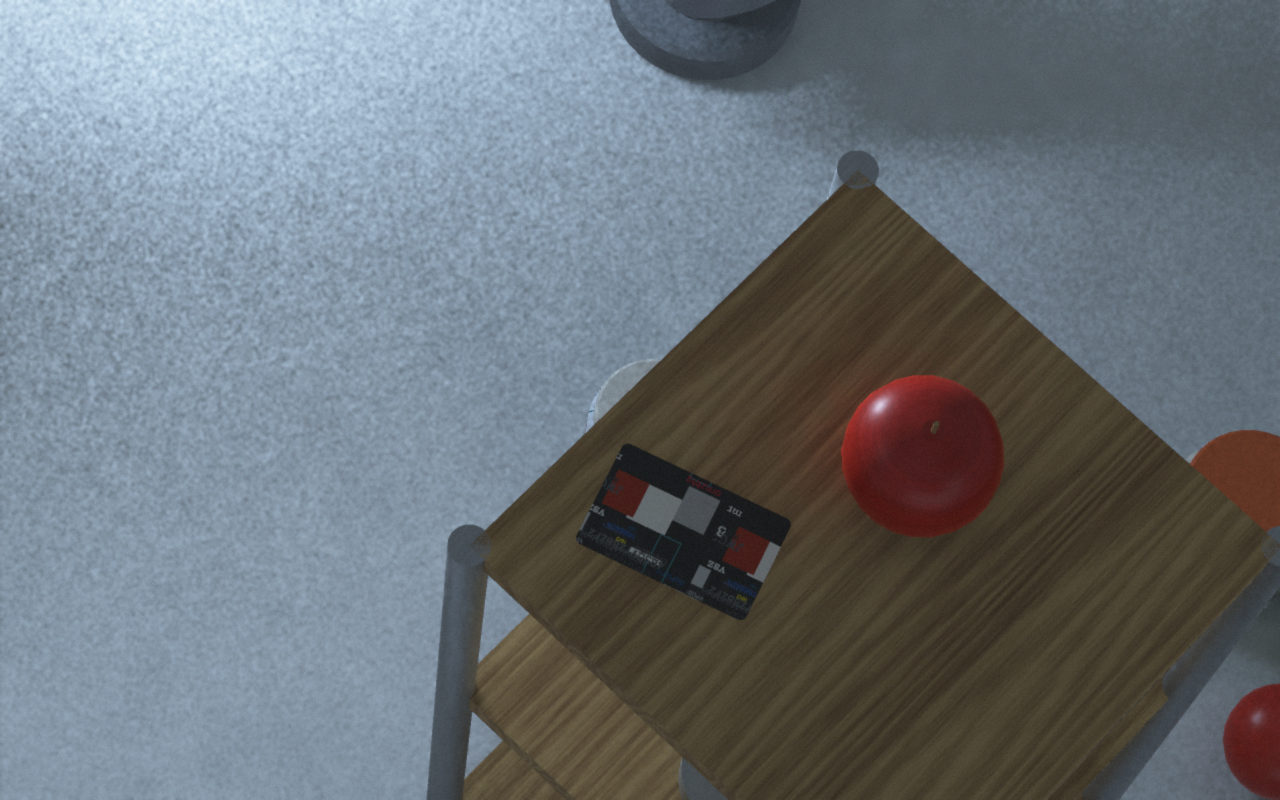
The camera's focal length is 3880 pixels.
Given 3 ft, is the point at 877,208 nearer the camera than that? nope
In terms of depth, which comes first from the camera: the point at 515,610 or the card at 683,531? the card at 683,531
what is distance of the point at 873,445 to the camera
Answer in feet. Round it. about 6 ft
